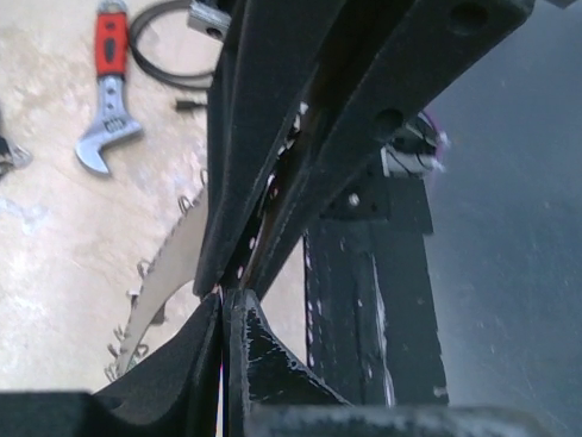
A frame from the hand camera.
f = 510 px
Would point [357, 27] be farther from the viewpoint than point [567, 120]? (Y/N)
N
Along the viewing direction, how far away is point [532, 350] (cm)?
It's about 45.1 cm away.
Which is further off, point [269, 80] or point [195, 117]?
I'd go with point [195, 117].
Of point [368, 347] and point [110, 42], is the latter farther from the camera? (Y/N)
Y
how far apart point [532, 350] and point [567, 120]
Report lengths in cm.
approx 29.4 cm
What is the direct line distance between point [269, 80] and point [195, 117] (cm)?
That's roughly 43.1 cm.
